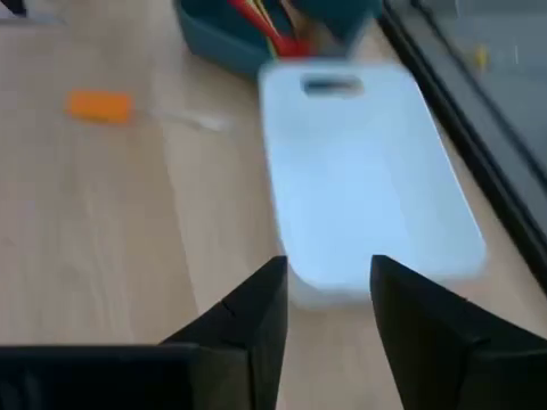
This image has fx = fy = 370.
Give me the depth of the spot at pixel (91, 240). 30.0 centimeters
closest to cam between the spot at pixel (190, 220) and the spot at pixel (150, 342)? The spot at pixel (150, 342)
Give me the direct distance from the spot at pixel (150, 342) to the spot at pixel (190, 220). 10.1 centimeters
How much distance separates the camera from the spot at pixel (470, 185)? 36.8 centimeters
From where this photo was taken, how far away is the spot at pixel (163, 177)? 33.6 centimeters
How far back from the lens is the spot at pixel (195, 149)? 35.4 centimeters
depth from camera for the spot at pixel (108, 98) 37.0 centimeters
